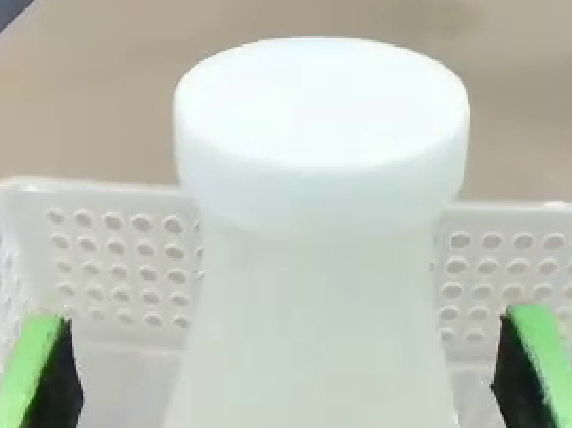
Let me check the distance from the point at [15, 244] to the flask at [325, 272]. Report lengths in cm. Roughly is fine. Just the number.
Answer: 20
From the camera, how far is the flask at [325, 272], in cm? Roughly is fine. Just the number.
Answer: 12
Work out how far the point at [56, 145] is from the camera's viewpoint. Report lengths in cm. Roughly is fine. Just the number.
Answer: 46
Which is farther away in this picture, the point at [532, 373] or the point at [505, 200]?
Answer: point at [505, 200]
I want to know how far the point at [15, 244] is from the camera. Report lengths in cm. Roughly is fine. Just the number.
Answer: 29
